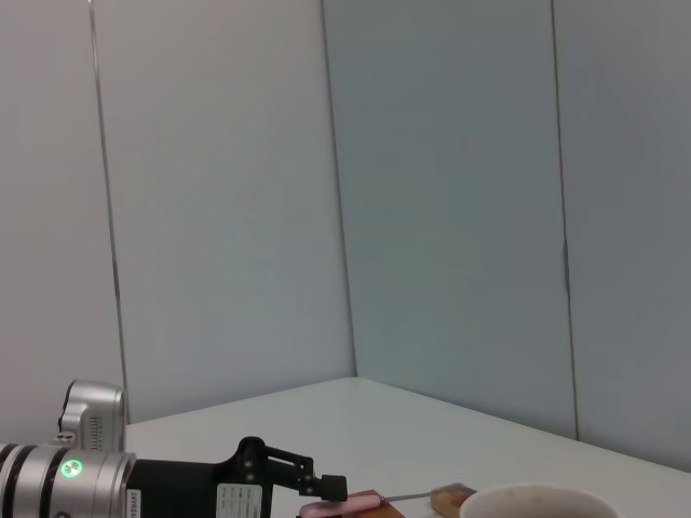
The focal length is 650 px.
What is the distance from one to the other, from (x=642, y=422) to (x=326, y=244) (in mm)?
516

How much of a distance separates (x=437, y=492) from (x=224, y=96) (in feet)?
2.018

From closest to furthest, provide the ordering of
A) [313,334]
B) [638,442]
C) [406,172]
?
[638,442] → [406,172] → [313,334]

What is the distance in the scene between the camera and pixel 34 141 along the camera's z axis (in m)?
0.796

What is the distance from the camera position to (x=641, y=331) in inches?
23.48

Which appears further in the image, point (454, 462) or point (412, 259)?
point (412, 259)

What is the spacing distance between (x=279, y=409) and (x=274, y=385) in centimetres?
9.9

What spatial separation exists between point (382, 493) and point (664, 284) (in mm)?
304

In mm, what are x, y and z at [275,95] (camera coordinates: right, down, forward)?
(-111, -238, 944)

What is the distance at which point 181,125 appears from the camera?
0.881 meters

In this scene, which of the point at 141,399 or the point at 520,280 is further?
the point at 141,399

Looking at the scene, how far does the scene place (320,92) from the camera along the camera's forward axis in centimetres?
97.5

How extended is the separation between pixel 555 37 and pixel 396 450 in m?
0.440

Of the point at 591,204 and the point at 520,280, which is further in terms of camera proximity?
the point at 520,280

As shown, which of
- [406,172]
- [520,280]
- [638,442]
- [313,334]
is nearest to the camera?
[638,442]

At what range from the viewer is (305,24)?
96.4cm

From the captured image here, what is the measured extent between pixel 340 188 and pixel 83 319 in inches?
15.72

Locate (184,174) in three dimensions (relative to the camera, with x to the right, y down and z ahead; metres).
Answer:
(-0.227, -0.116, 0.883)

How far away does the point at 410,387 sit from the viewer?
2.921ft

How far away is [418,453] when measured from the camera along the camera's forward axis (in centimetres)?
65.7

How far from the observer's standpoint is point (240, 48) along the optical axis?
0.918m

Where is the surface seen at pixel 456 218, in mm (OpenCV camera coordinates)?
(124, -50, 782)

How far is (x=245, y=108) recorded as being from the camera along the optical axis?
3.028 feet
